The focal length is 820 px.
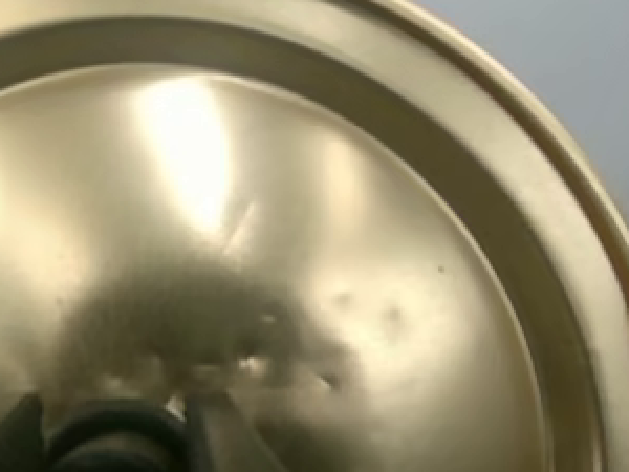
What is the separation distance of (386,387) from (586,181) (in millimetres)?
46

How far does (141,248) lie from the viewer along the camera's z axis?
0.136m

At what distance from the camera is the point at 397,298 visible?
14.1 cm

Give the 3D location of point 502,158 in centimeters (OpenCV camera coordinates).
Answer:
(2.9, -1.2, 13.3)

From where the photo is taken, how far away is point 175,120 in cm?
13.6

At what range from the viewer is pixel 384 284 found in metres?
0.141

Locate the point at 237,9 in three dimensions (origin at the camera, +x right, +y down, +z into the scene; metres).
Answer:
(-0.012, -0.036, 0.130)

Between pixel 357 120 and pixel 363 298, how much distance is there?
1.18 inches

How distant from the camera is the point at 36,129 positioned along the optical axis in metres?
0.134

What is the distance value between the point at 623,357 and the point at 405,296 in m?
0.034

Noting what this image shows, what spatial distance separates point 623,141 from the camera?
0.519 metres

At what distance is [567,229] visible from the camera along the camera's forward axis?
13.3cm

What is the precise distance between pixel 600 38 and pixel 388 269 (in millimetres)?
400

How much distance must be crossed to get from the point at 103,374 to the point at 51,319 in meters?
0.013

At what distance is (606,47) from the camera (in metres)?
0.495

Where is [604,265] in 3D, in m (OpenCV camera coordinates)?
(0.044, 0.004, 0.132)

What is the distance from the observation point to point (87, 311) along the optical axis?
13.5cm
